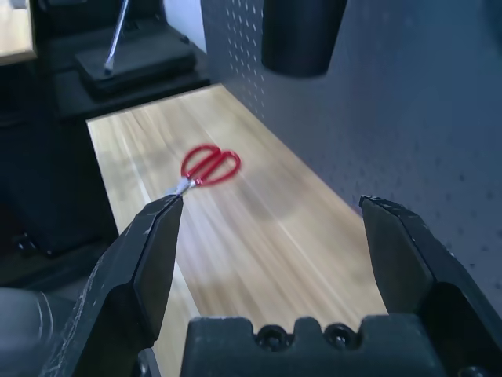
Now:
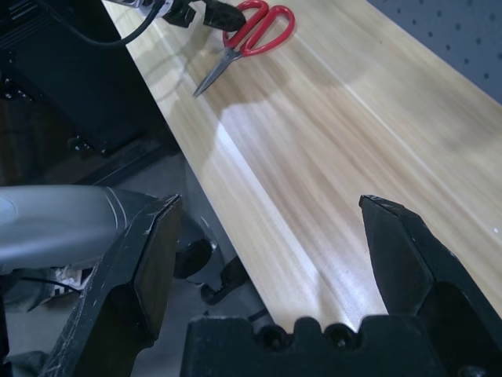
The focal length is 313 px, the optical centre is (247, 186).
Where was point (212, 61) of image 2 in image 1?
[169, 185]
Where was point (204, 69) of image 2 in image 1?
[161, 190]
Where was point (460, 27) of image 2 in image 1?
[360, 189]
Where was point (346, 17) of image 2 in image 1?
[282, 167]
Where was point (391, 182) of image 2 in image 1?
[308, 309]
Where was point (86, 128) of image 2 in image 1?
[38, 227]
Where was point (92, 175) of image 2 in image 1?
[28, 277]
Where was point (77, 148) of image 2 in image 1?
[20, 246]
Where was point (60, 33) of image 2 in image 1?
[40, 141]
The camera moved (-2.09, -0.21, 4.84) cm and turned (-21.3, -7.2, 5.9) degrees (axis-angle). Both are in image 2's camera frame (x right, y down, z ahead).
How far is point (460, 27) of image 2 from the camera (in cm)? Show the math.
Same point in image 1: (360, 189)
Lens distortion: small
Corrected for the turn = (360, 189) rotated by (21.3, 7.2, -5.9) degrees = (412, 48)
Parallax in x = 412 - 460 = -48 px
Pixels from centre = 412 - 247 = 165 px
Depth = (focal length * move right - pixels from centre * move ahead) / parallax = (313 * (-2.09) - 165 * 4.84) / (-48) = (-654.17 - 798.6) / (-48) = -1452.77 / (-48) = 30.3 cm
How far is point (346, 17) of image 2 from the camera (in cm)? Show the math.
Same point in image 1: (282, 167)
Lens distortion: small
Corrected for the turn = (282, 167) rotated by (21.3, 7.2, -5.9) degrees = (320, 33)
Parallax in x = 320 - 346 = -26 px
Pixels from centre = 320 - 247 = 73 px
Depth = (focal length * move right - pixels from centre * move ahead) / parallax = (313 * (-2.09) - 73 * 4.84) / (-26) = (-654.17 - 353.32) / (-26) = -1007.49 / (-26) = 38.7 cm
